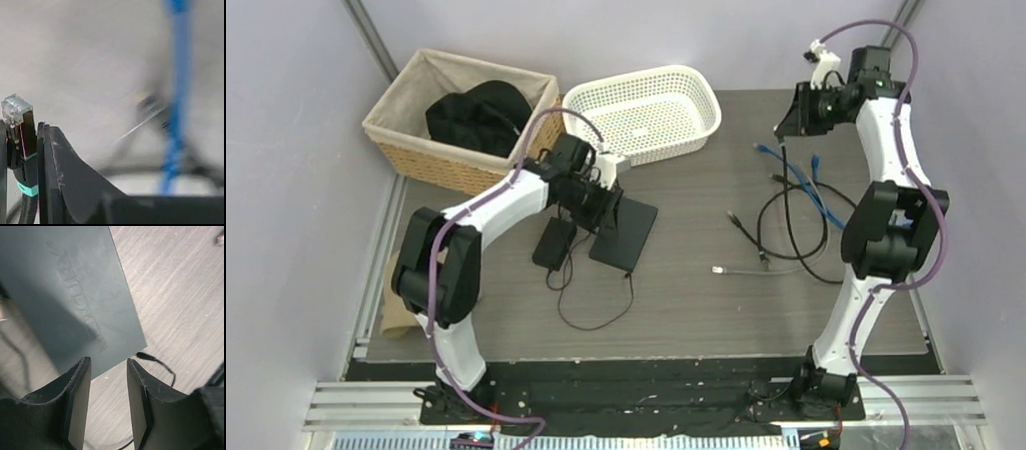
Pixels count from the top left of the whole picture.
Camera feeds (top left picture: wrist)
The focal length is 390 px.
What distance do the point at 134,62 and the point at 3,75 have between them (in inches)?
4.27

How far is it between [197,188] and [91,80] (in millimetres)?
110

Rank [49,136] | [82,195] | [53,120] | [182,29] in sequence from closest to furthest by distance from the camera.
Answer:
[82,195] → [49,136] → [182,29] → [53,120]

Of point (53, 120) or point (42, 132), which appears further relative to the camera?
point (53, 120)

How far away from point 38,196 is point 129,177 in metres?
0.186

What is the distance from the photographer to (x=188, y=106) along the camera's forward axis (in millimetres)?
300

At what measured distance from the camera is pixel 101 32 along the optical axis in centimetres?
30.3

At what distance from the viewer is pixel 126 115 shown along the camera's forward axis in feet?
1.012

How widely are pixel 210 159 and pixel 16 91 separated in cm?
15.7

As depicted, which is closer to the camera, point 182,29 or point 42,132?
point 42,132

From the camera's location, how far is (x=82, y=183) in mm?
89

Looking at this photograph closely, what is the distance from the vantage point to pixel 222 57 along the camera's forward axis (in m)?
0.292

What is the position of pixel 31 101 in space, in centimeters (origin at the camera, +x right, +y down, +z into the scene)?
(-6.6, -0.8, 32.0)

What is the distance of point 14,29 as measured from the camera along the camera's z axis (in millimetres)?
314

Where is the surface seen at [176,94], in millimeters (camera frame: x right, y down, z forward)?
(45, -13, 300)

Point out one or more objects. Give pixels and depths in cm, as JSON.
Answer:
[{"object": "plug", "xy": [17, 110], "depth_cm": 12.2}]

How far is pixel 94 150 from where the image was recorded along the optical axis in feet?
1.039

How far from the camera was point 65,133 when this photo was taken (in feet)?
1.045
